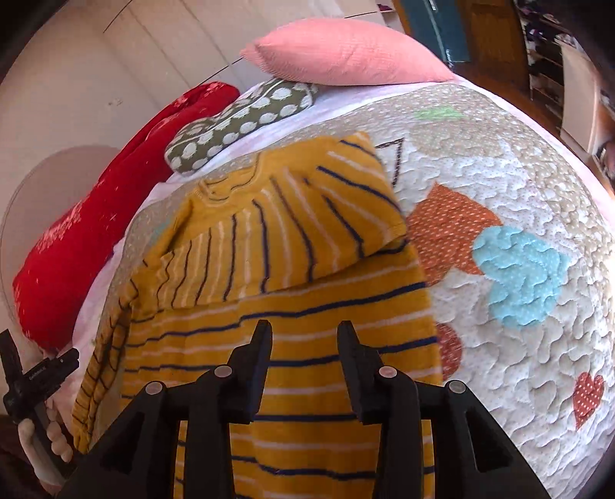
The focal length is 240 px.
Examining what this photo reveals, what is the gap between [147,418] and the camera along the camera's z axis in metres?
0.049

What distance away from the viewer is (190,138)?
1.551ft

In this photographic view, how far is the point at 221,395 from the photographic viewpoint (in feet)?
0.220

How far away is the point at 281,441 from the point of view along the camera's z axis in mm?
127

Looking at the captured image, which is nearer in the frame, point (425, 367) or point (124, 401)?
point (425, 367)

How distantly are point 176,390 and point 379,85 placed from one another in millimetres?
603

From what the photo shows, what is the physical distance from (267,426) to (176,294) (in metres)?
0.189

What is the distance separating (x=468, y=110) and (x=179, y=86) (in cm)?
231.1

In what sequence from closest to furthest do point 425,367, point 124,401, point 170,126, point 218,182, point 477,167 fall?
point 425,367 < point 477,167 < point 124,401 < point 218,182 < point 170,126

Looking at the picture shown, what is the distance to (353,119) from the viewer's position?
0.335m

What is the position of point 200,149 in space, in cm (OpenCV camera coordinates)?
(-25.0, -27.7, 48.6)

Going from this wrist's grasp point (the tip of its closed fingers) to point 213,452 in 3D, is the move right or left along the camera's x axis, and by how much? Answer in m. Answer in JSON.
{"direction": "left", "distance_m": 0.024}

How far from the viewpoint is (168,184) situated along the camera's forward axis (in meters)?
0.535

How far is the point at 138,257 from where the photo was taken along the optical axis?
42.4 cm

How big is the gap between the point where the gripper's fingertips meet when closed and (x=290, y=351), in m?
0.047

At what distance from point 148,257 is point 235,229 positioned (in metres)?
0.186

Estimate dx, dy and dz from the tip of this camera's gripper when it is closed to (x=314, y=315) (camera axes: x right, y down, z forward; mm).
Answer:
(7, 3, 49)

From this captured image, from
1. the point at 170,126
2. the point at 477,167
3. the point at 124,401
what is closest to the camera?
the point at 477,167

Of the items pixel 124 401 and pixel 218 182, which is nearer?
pixel 124 401

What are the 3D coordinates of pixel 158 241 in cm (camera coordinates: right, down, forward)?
(-24.6, -3.9, 34.8)

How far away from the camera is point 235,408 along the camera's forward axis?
64 millimetres

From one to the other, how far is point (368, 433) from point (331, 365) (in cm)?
5.5

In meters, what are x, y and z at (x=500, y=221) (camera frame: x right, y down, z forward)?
(0.168, -0.036, 0.147)

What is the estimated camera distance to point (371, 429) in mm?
112

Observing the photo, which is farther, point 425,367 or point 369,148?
point 369,148

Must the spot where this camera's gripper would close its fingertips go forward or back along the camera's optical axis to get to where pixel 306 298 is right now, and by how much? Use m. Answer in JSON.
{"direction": "forward", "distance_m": 0.060}

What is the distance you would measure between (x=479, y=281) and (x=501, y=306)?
2.7 centimetres
